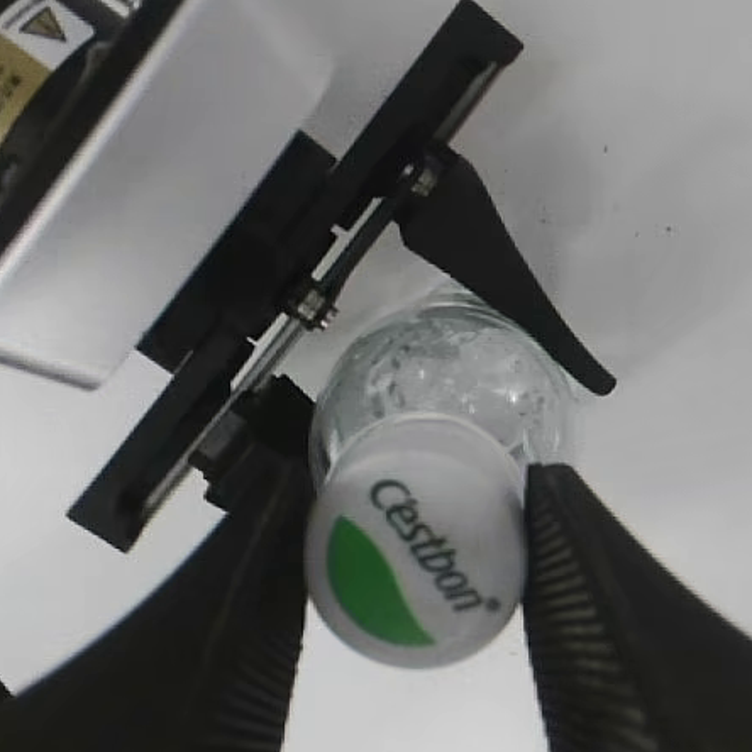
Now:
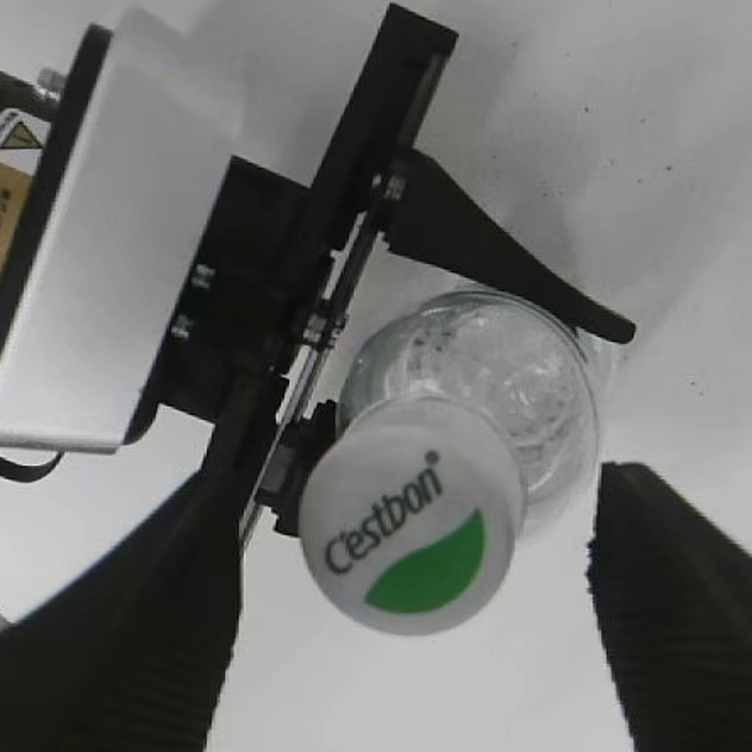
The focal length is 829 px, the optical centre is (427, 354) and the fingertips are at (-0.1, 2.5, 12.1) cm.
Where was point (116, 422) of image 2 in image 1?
[101, 359]
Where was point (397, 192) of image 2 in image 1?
[425, 188]
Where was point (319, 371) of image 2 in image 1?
[291, 346]
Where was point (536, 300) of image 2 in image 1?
[531, 332]
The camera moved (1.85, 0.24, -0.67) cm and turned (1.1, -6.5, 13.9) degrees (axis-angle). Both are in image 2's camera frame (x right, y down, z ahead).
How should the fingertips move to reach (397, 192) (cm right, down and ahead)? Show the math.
Match in image 1: (425, 188)
Lens distortion: small
With the camera's turn undone = (425, 188) rotated by (-1.1, 6.5, -13.9) degrees = (480, 198)
Disparity in x = 480 - 397 = 83 px
Pixels from centre = 480 - 427 = 53 px
Depth = (focal length * move right - pixels from centre * move ahead) / disparity = (829 * 1.85 - 53 * (-0.67)) / 83 = (1533.65 - (-35.51)) / 83 = 1569.16 / 83 = 18.9 cm
Right of the camera = (x - centre x) * depth / focal length = (397 - 427) * 18.9 / 829 = -0.7 cm
Down from the camera = (y - centre y) * depth / focal length = (192 - 354) * 18.9 / 829 = -3.7 cm
Offset = (right, down, depth) - fingertips = (-0.7, -3.7, 18.9) - (-0.1, 2.5, 12.1) = (-0.6, -6.2, 6.8) cm
Between the fingers? no
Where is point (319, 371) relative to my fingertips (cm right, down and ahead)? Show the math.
Match in image 1: (291, 346)
Lens distortion: small
With the camera's turn undone = (291, 346) rotated by (-1.1, 6.5, -13.9) degrees = (389, 383)
Disparity in x = 389 - 319 = 70 px
Pixels from centre = 389 - 427 = -38 px
Depth = (focal length * move right - pixels from centre * move ahead) / disparity = (829 * 1.85 - (-38) * (-0.67)) / 70 = (1533.65 - 25.46) / 70 = 1508.19 / 70 = 21.5 cm
Right of the camera = (x - centre x) * depth / focal length = (319 - 427) * 21.5 / 829 = -2.8 cm
Down from the camera = (y - centre y) * depth / focal length = (371 - 354) * 21.5 / 829 = 0.4 cm
Offset = (right, down, depth) - fingertips = (-2.8, 0.4, 21.5) - (-0.1, 2.5, 12.1) = (-2.7, -2.1, 9.4) cm
Between the fingers? no
